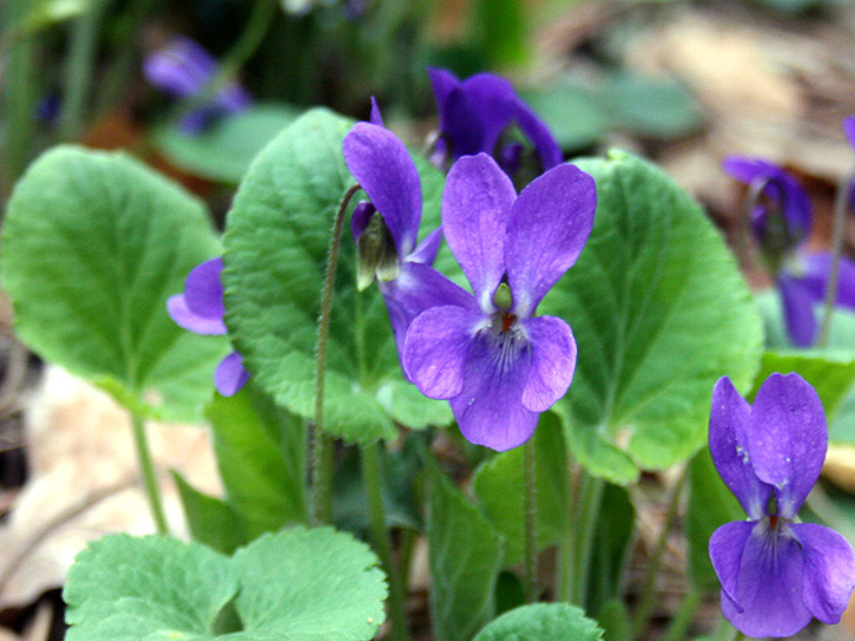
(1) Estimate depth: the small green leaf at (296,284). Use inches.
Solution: 5.3 in
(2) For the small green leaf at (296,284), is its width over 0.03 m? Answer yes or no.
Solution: no
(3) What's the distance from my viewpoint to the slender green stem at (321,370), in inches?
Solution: 5.1 in
